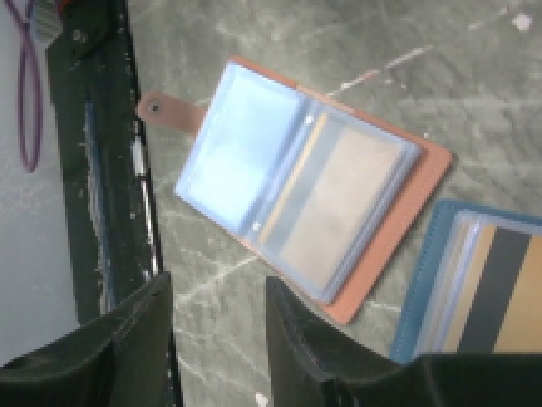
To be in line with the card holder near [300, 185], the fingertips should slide four centimetres to the right.
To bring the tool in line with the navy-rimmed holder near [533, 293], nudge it right.
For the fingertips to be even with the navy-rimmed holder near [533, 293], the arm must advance one centimetre.
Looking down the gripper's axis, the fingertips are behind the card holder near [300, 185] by ten centimetres.
